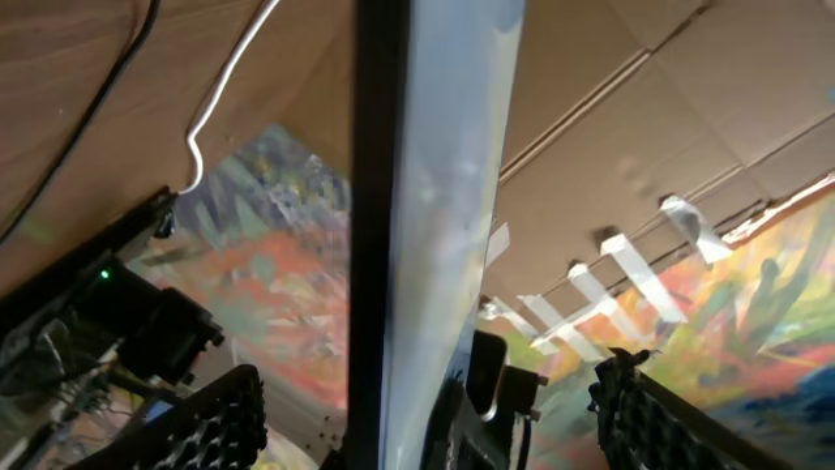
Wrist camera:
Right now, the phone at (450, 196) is 0.04 m from the gripper tips.
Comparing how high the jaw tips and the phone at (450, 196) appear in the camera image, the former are lower.
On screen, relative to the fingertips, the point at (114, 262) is higher.
